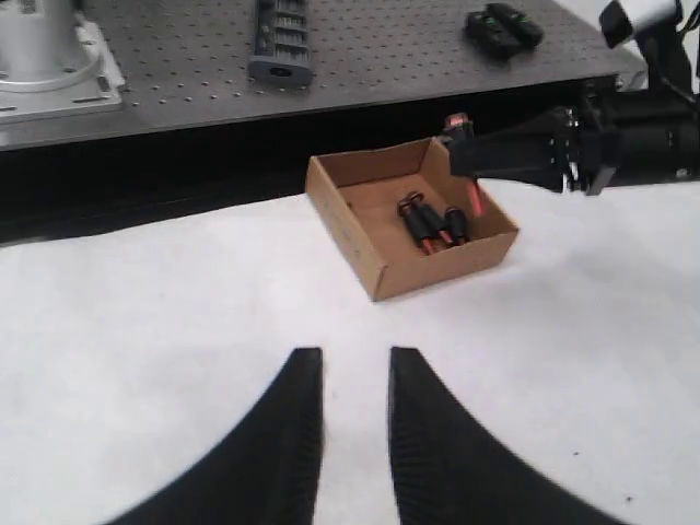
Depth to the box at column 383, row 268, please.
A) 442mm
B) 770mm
A
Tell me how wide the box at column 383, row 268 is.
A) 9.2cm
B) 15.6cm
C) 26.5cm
B
